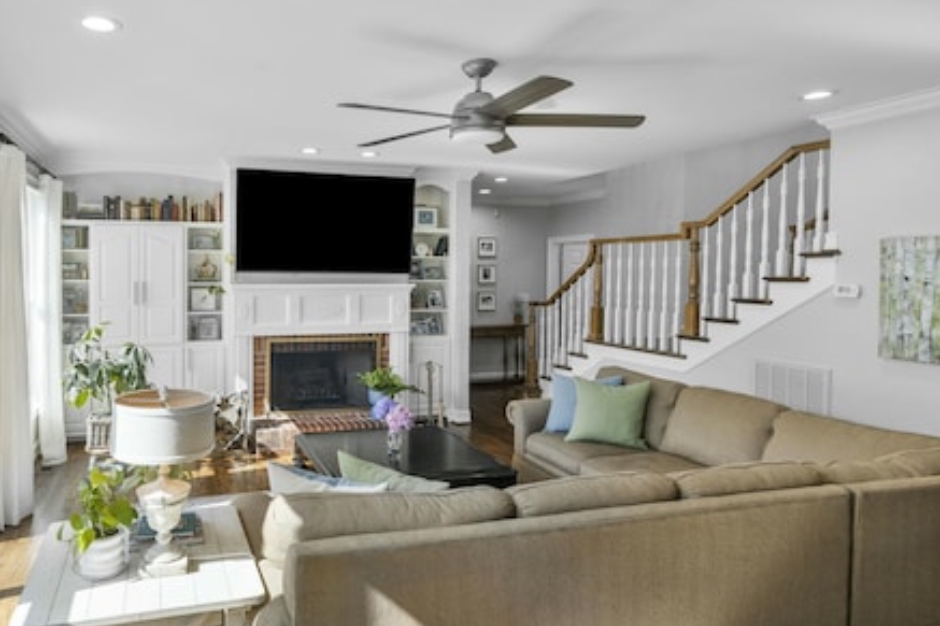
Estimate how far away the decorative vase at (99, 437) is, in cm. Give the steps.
Edge pixels: (97, 411), (97, 457)
True span ≈ 40.5 cm
Span in the image = 457 - 411 = 46 px
Focal length ≈ 800 px
Depth = focal length · true span / span in the image = 800 · 40.5 / 46 = 704.3 cm
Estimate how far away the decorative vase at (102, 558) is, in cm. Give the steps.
Edge pixels: (75, 555), (129, 555)
True span ≈ 15.9 cm
Span in the image = 129 - 75 = 54 px
Depth = focal length · true span / span in the image = 800 · 15.9 / 54 = 235.6 cm
